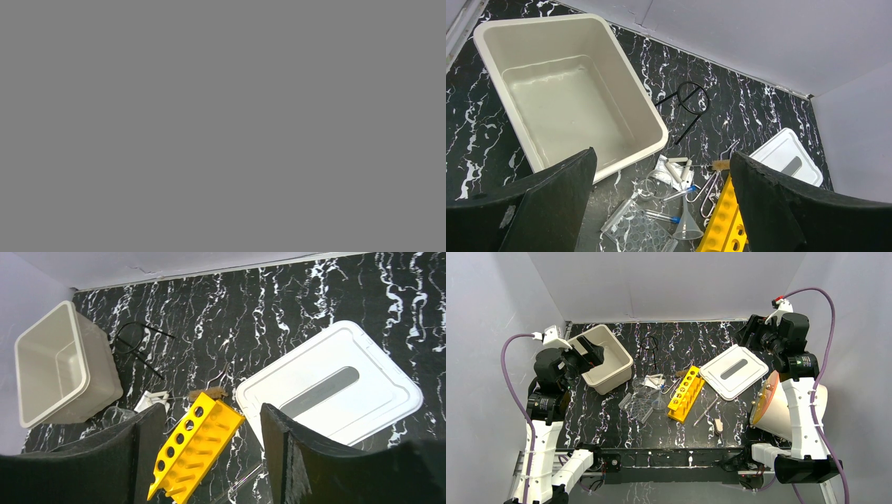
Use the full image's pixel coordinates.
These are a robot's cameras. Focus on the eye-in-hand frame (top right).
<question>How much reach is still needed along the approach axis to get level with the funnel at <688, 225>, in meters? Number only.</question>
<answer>0.071</answer>
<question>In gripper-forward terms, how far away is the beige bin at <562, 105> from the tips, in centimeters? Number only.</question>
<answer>26.5</answer>
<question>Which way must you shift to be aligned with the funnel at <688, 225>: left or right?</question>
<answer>right</answer>
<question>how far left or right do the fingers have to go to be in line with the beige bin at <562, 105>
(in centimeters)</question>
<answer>21.6 to the left</answer>
